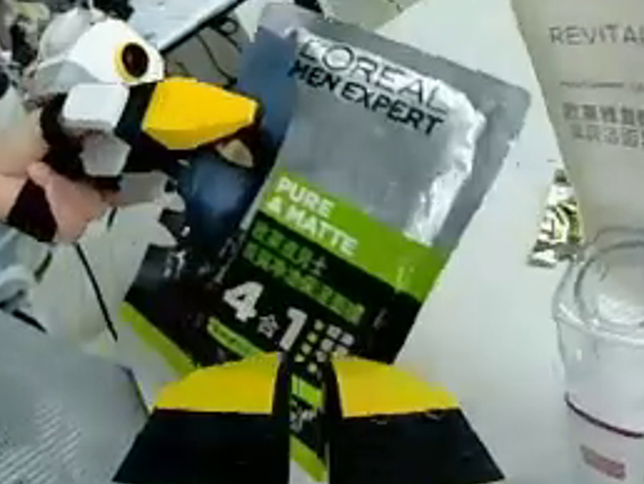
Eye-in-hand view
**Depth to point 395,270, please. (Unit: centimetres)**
about 18.2 cm

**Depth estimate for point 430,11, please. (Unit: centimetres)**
about 59.0 cm

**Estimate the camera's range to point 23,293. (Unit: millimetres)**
about 966 mm

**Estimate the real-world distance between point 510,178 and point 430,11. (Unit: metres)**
about 0.365 m

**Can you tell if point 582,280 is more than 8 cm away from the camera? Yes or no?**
yes

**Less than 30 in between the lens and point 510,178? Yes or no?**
yes

